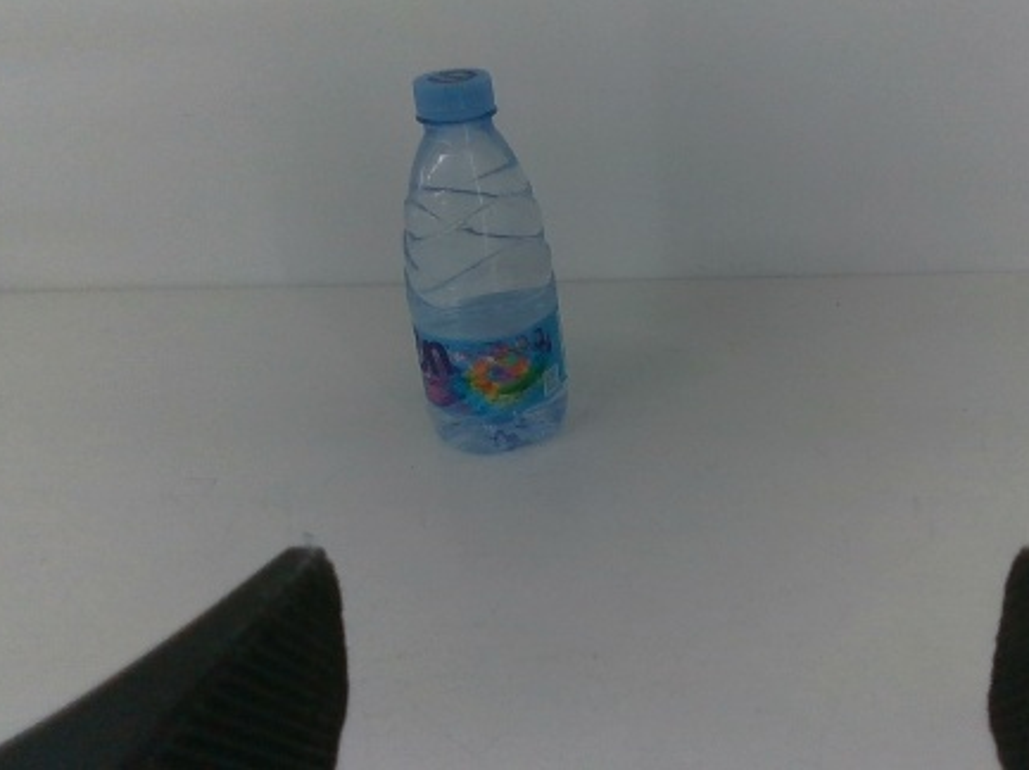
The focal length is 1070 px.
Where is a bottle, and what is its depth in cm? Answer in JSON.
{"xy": [483, 303], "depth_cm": 45.2}
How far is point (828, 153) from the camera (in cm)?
61.1
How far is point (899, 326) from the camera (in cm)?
58.0
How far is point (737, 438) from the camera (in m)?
0.488
